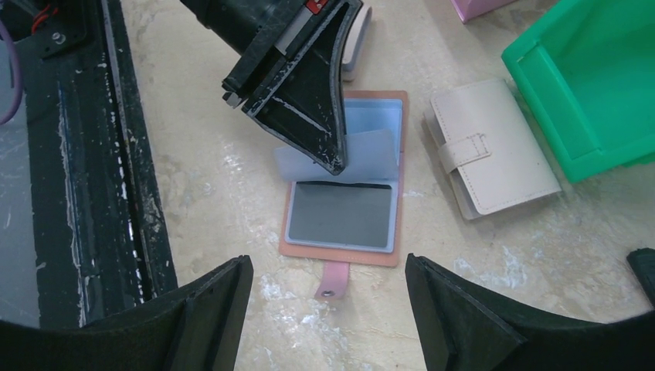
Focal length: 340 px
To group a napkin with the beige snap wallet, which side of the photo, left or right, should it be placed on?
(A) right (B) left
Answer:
A
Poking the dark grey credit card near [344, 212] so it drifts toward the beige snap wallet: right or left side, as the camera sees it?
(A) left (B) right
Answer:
A
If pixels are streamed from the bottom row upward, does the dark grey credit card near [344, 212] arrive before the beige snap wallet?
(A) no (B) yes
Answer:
B
